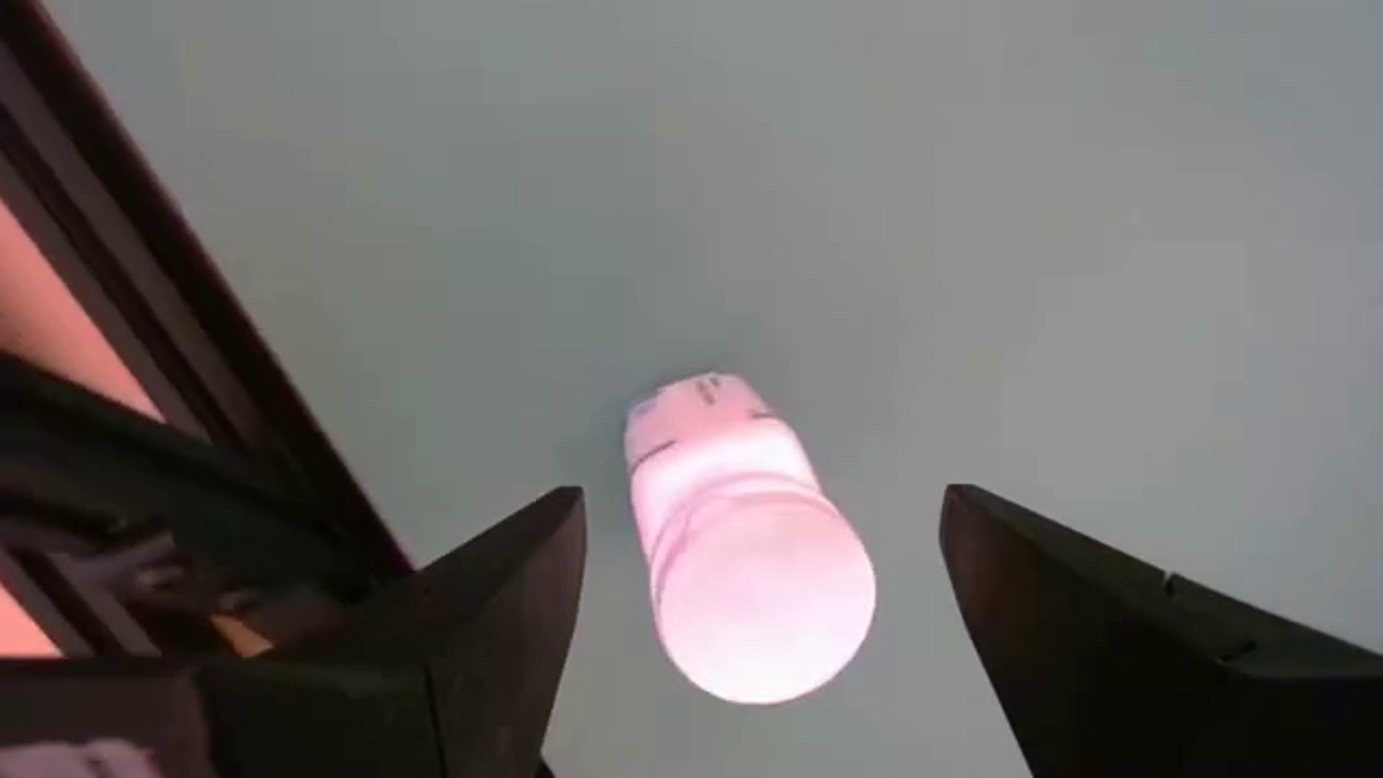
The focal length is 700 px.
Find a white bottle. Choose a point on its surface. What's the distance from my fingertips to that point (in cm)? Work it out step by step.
Where the fingertips would meet: at (761, 511), depth ≈ 10.9 cm
White bottle: at (761, 571), depth ≈ 12.7 cm
Forward = object depth - fingertip depth = 12.7 - 10.9 = 1.8 cm
Right of the fingertips ≈ 0.2 cm
Down from the fingertips ≈ 1.4 cm
Total distance = √(forward² + right² + down²) = √(1.8² + 0.2² + 1.4²) = 2.3 cm
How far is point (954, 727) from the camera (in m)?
0.242
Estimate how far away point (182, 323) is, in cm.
17.2
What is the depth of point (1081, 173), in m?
0.201
